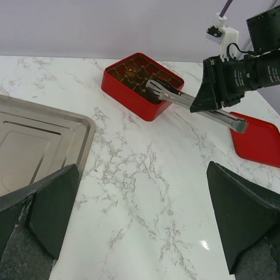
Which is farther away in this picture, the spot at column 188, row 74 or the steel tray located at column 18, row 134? spot at column 188, row 74
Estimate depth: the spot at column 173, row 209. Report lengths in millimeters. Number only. 474
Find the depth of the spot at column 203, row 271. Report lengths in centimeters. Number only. 41.1
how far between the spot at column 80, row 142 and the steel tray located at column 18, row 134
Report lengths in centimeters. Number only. 13.0
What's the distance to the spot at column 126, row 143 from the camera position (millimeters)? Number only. 550
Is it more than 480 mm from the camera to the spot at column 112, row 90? Yes.
